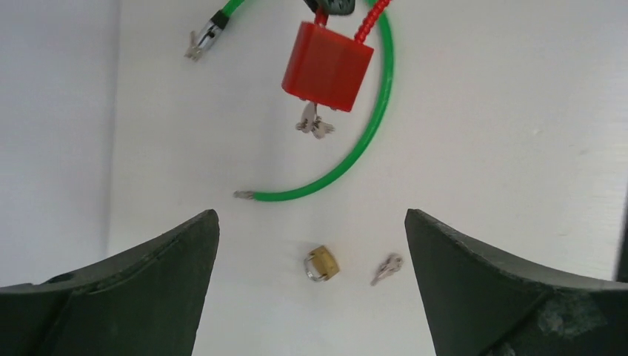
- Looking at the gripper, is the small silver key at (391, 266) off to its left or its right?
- Right
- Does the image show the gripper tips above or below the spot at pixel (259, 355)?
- Above
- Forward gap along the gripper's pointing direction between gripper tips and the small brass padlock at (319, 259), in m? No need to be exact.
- 0.08 m
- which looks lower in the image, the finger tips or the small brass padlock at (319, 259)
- The small brass padlock at (319, 259)
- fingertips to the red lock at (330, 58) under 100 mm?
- Yes
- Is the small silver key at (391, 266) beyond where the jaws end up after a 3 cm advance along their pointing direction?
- Yes
